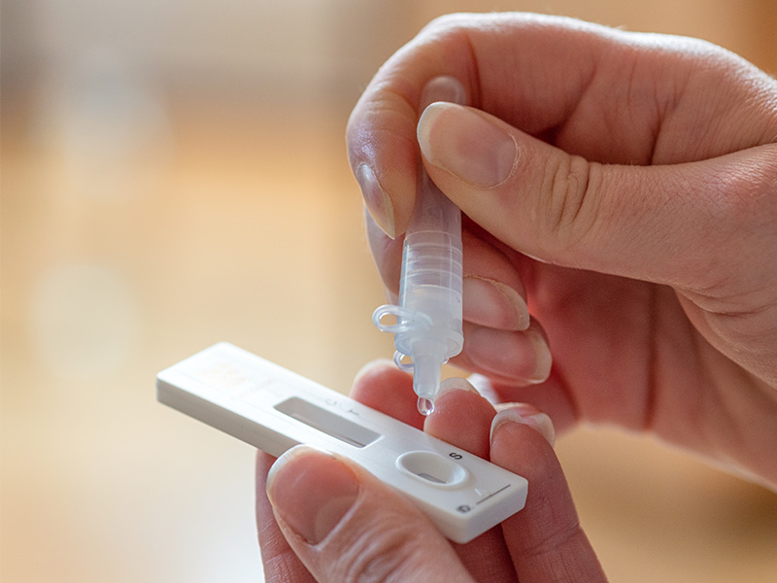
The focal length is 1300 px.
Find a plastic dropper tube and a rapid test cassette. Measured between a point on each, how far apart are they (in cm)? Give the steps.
Plastic dropper tube: pixel (430, 278), depth: about 22.1 cm
Rapid test cassette: pixel (343, 433), depth: about 23.7 cm
Difference in the image plane: about 3.2 cm
Depth difference = 23.7 - 22.1 = 1.6 cm
Total distance = sqrt(difference in the image plane^2 + depth difference^2) = sqrt(3.2^2 + 1.6^2) = 3.6 cm
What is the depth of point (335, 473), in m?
0.200
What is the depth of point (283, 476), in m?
0.201
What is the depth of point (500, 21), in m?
0.266
